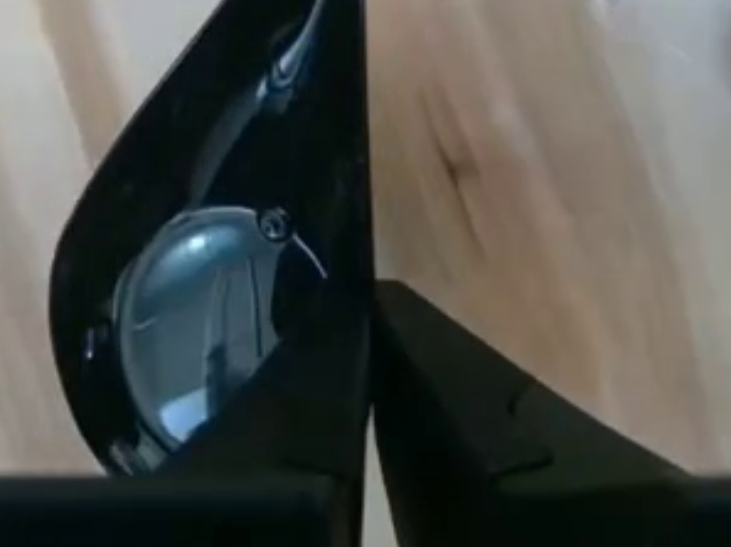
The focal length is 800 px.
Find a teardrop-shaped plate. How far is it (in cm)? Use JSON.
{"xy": [222, 218], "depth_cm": 10.8}
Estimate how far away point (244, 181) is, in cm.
10.6
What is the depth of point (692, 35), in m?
0.114
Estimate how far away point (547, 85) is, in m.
0.120
